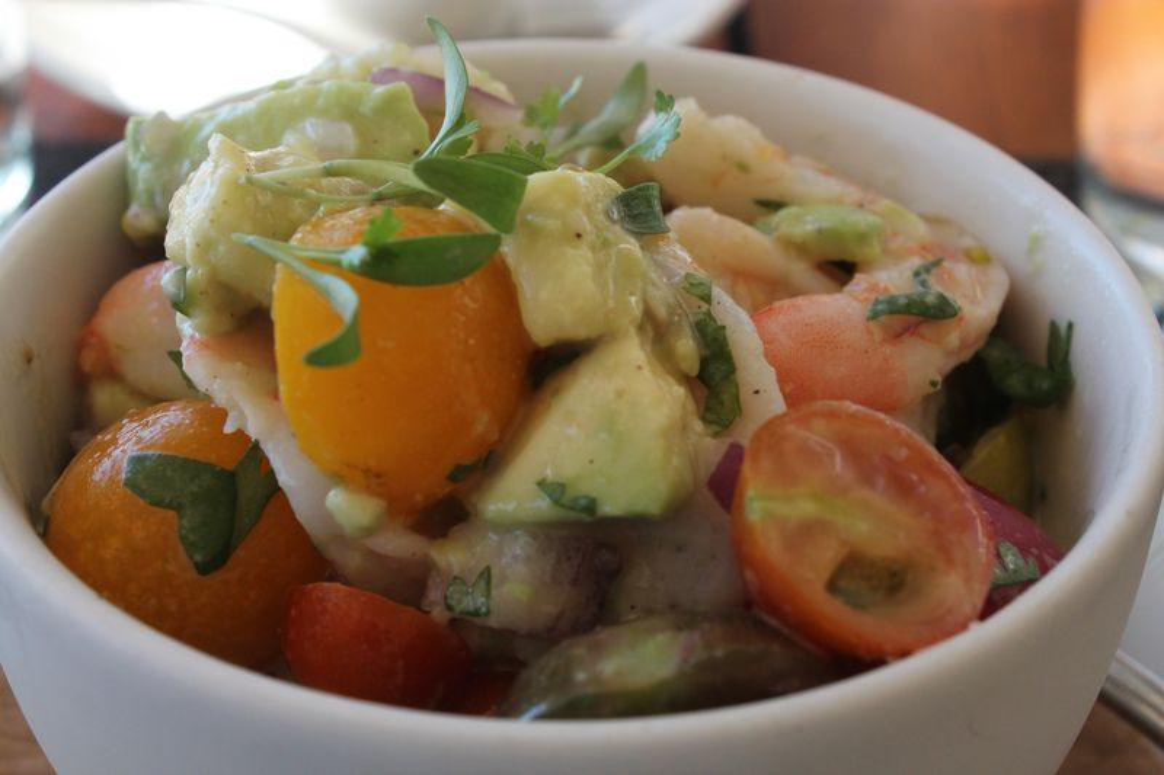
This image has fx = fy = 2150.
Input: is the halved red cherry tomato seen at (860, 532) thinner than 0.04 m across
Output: yep
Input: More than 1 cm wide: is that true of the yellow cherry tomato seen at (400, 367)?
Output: yep
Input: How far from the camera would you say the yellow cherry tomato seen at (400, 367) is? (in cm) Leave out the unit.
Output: 18.7
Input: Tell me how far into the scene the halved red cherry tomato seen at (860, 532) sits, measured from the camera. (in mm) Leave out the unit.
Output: 188
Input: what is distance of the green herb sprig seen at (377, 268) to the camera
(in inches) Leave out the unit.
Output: 7.2
